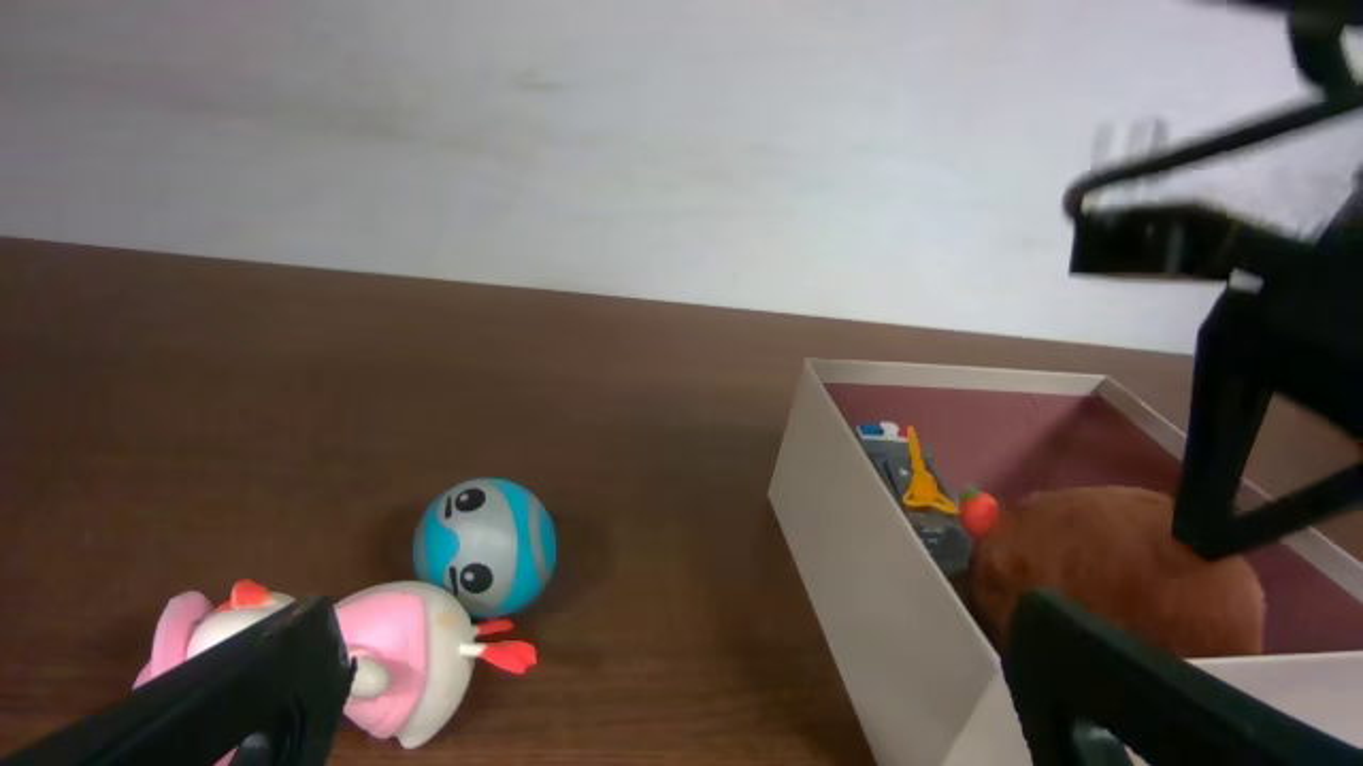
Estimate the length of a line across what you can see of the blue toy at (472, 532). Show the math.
Real span ≈ 5.7 cm
Edge pixels: (430, 503), (545, 584)
Span in the image = √((545 - 430)² + (584 - 503)²) = 141 px
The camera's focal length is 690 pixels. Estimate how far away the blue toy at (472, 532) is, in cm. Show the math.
Depth = focal length × real span / span in the image = 690 × 5.7 / 141 = 27.9 cm
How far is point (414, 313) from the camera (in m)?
0.538
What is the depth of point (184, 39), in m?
0.494
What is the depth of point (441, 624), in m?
0.240
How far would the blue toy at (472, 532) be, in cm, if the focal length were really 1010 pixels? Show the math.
Depth = focal length × real span / span in the image = 1010 × 5.7 / 141 = 40.8 cm
